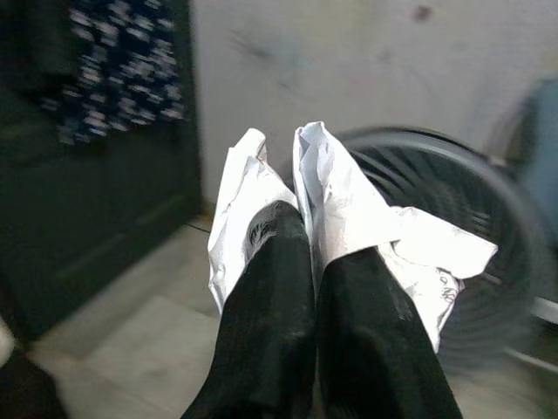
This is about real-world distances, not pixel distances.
How far from point x=467, y=37 is point x=520, y=247?
Answer: 31.4 in
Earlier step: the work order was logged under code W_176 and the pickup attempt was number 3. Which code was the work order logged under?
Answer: The work order was logged under code W_176.
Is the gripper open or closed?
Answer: The gripper is mostly closed, with its two fingers close together.
Depth check: which is nearer the camera, the crumpled white paper at x=348, y=215 or point x=467, y=37?
Answer: The crumpled white paper at x=348, y=215
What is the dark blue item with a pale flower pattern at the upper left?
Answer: It is a piece of hanging fabric.
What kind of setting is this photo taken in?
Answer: It is an indoor room with a pale wall and a light tiled floor.
